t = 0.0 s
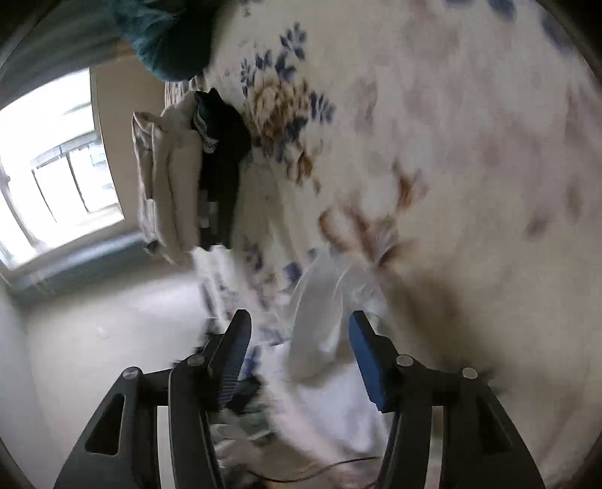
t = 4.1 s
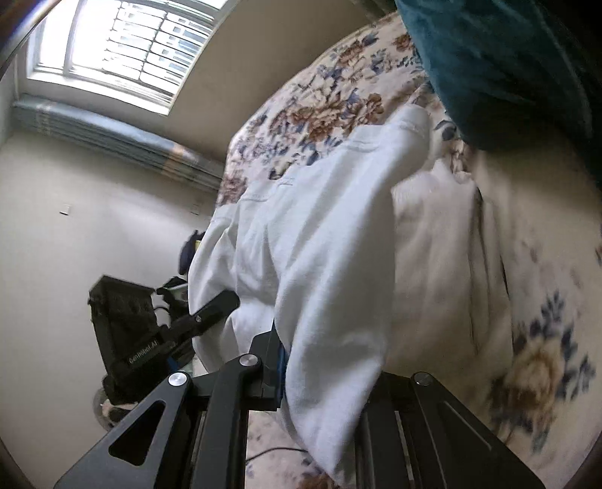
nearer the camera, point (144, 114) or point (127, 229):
point (144, 114)
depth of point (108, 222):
50 inches
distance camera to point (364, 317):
3 inches
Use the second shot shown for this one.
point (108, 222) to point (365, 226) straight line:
75 inches
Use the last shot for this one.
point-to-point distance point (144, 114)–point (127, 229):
33 inches
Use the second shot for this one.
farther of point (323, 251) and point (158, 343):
point (158, 343)
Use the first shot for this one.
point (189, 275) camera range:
80 inches
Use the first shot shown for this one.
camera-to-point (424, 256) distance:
5 inches
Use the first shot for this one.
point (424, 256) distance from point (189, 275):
88 inches
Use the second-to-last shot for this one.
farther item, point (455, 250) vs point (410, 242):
point (410, 242)
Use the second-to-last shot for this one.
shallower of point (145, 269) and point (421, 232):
point (421, 232)
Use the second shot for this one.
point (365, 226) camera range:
3 inches
